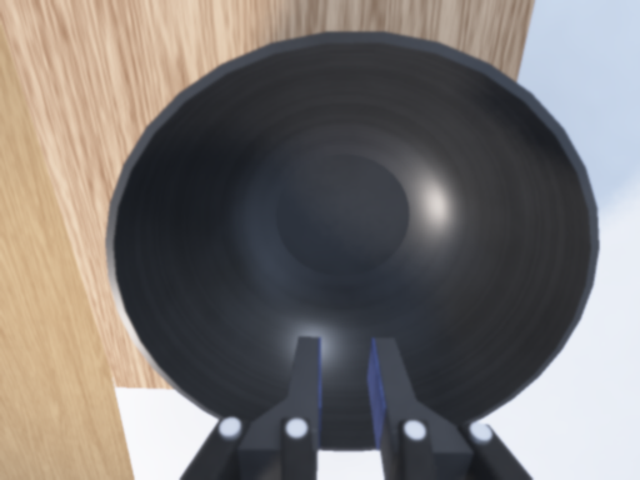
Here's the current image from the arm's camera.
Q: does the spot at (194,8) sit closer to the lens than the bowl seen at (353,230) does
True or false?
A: True
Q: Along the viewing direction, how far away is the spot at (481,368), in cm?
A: 19.7 cm
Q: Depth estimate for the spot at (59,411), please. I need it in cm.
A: 135.0 cm
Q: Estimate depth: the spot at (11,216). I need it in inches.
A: 39.9 in
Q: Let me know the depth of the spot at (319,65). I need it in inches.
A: 5.9 in
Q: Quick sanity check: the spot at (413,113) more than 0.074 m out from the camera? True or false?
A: True
